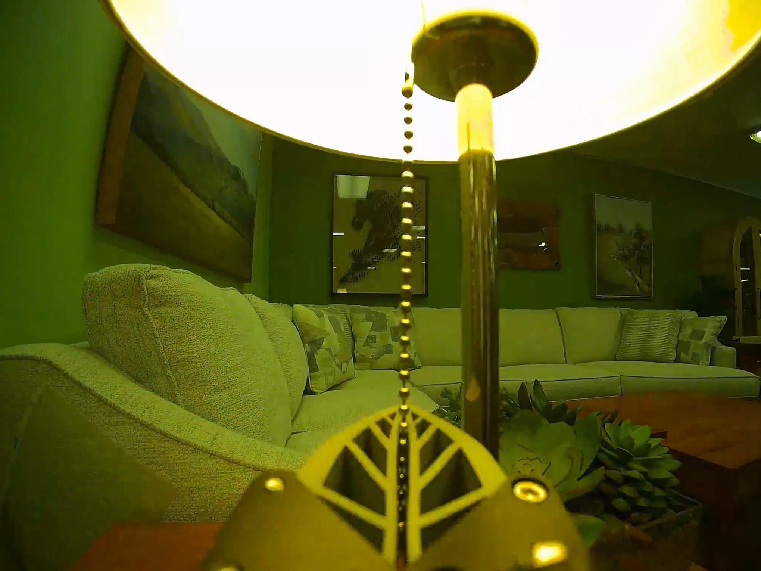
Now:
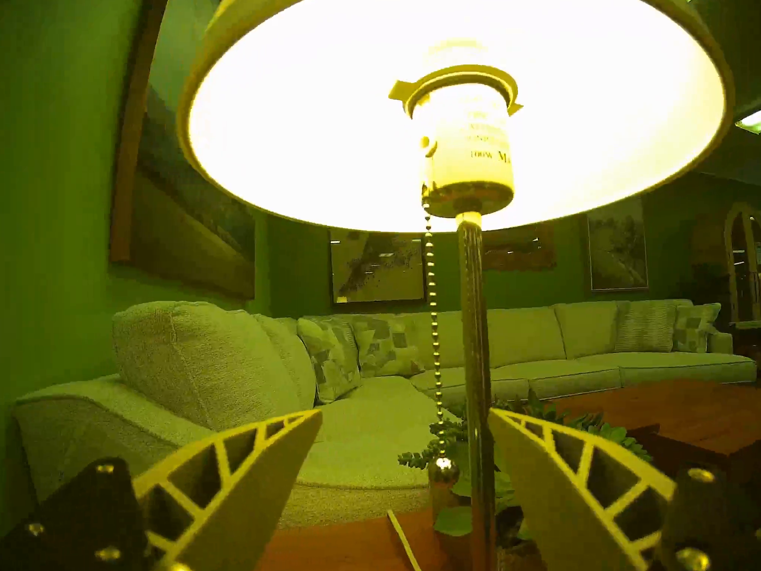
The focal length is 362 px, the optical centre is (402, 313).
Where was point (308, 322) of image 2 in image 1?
[303, 309]
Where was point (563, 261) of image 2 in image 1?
[569, 265]
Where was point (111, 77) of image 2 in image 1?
[112, 35]
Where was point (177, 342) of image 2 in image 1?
[149, 307]
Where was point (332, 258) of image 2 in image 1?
[334, 250]
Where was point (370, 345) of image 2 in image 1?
[366, 337]
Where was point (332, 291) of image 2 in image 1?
[332, 282]
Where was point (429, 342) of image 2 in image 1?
[427, 338]
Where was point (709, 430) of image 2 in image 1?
[713, 443]
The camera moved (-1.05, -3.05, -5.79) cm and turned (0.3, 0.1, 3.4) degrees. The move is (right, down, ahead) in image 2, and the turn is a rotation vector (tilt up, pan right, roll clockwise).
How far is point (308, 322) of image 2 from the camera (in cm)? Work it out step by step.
In image 1: (303, 309)
Lens distortion: small
Without the rotation = (303, 309) rotated by (-0.3, -0.1, -3.4) degrees = (302, 317)
Disparity in x = 302 - 308 = -6 px, too small to triangulate
Depth ≈ 182.7 cm
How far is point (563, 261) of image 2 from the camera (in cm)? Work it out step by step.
In image 1: (569, 265)
Lens distortion: small
Without the rotation = (569, 265) rotated by (-0.3, -0.1, -3.4) degrees = (565, 257)
Disparity in y = 257 - 261 = -4 px, too small to triangulate
Depth ≈ 319.1 cm
